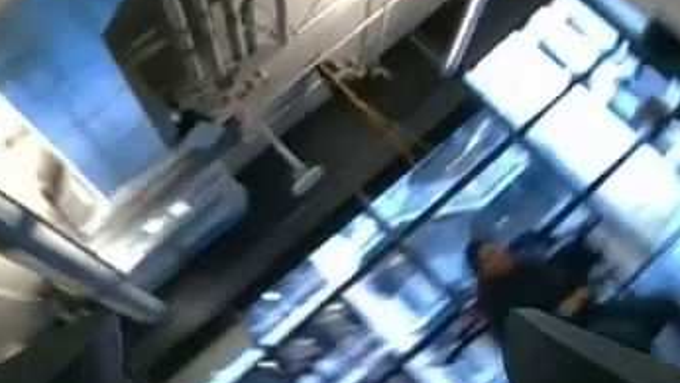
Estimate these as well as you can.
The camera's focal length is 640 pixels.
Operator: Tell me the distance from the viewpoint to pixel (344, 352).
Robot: 387.2 cm
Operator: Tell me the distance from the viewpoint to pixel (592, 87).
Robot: 401.0 cm
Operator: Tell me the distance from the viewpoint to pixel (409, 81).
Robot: 438.4 cm
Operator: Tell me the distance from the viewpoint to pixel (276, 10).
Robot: 330.2 cm
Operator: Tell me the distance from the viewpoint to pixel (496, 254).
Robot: 380.7 cm
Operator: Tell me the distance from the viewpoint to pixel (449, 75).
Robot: 433.1 cm
